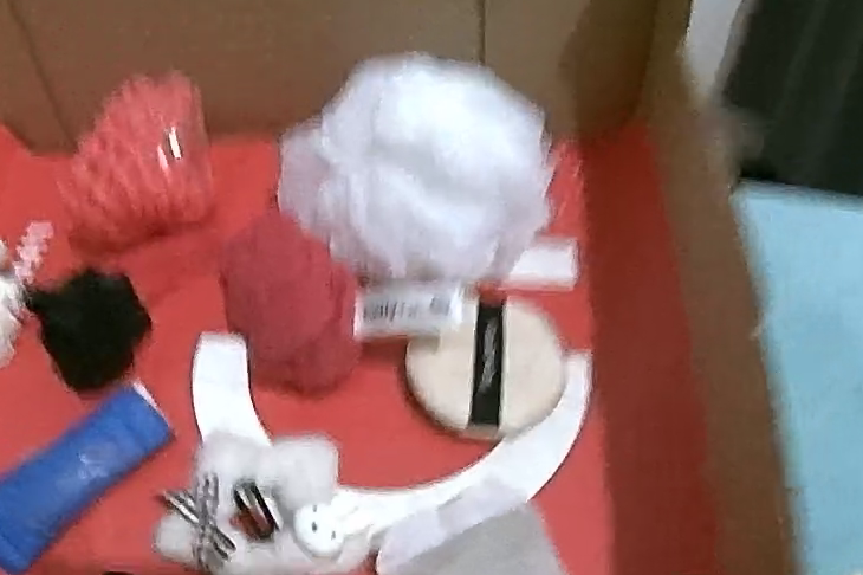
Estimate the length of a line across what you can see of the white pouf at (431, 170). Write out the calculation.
Physical size ~ 9.8 cm
Opposite edges: (279, 162), (551, 178)
Size in the image = sqrt((551 - 279)**2 + (178 - 162)**2) = 272 px
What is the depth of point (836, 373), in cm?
24.1
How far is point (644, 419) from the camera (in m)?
0.222
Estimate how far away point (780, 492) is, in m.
0.140
